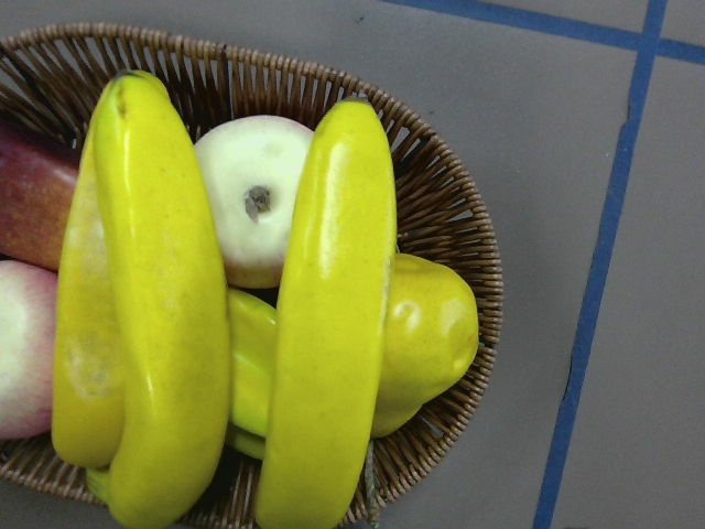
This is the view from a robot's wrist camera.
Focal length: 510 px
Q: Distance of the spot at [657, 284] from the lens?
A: Approximately 28.6 cm
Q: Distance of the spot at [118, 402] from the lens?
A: Approximately 19.4 cm
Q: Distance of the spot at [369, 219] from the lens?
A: Approximately 18.1 cm
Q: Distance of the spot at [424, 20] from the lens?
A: Approximately 28.1 cm
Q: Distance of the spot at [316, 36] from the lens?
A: Approximately 28.3 cm
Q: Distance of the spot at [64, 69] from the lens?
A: Approximately 25.3 cm
